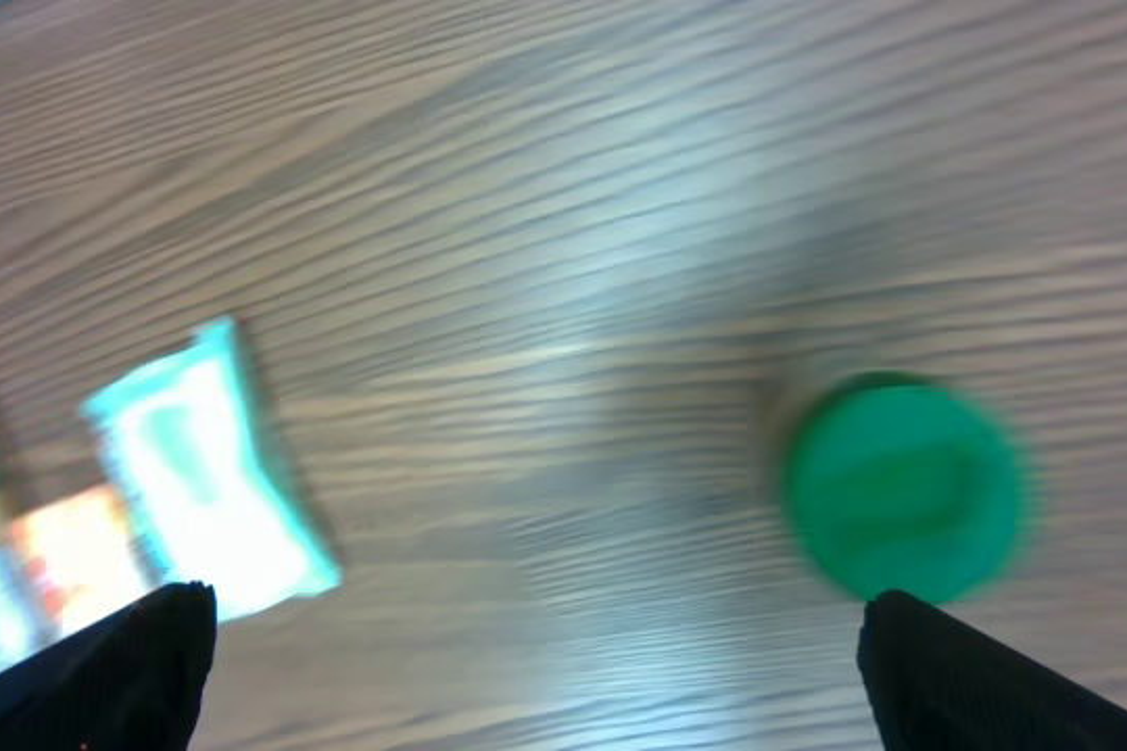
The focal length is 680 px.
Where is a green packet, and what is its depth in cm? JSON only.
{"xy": [193, 459], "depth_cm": 30.2}
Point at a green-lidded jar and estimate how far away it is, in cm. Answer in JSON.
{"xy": [902, 478], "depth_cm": 18.6}
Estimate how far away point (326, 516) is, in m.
0.32
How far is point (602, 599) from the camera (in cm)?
29.9
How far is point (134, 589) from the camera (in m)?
0.32
